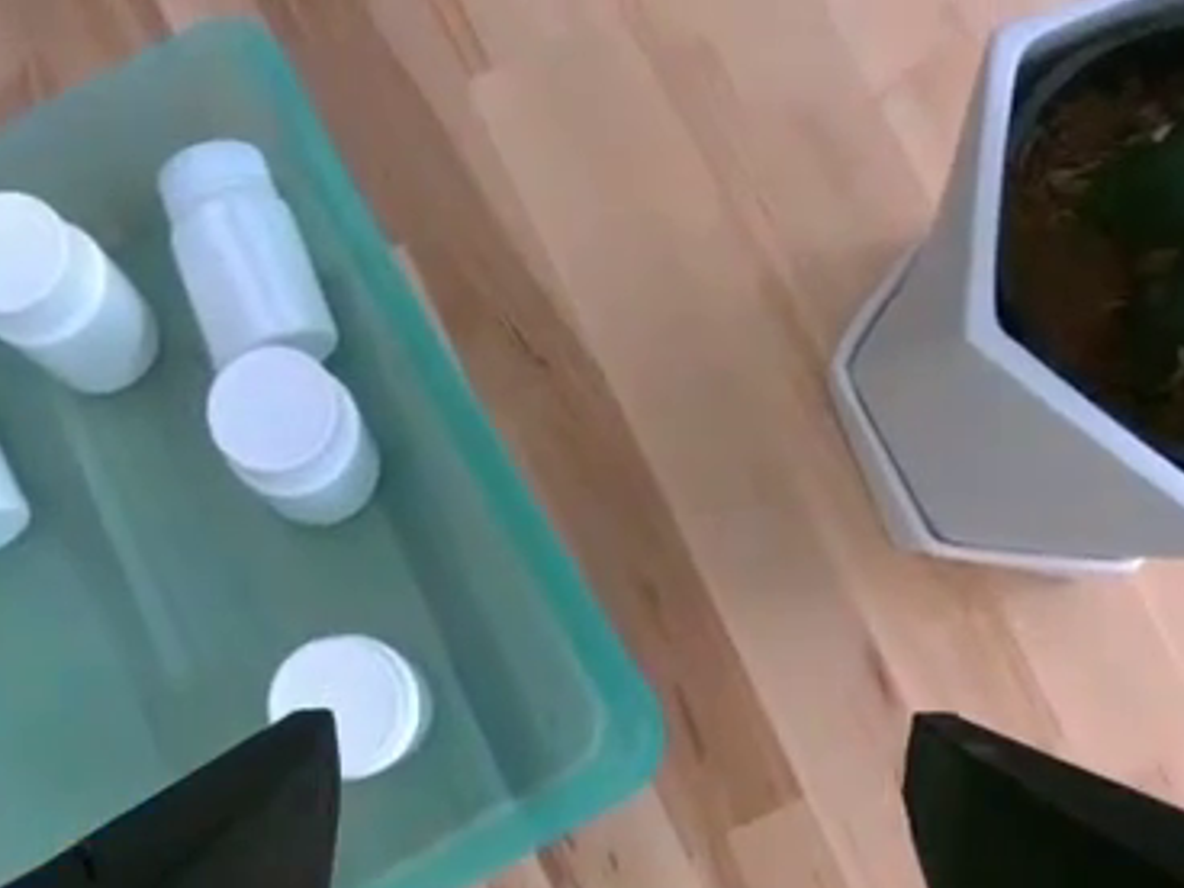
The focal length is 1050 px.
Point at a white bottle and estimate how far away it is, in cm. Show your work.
Location: (30, 275)
Edge pixels: (7, 340), (94, 245)
Apparent size = √((94 - 7)² + (340 - 245)²) = 129 px
Actual size ≈ 3.7 cm
Depth = focal length · actual size / apparent size = 1050 · 3.7 / 129 = 30.1 cm
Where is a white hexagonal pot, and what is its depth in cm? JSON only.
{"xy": [1018, 484], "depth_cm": 26.3}
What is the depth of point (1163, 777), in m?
0.347
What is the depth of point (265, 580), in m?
0.349
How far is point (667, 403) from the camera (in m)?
0.360
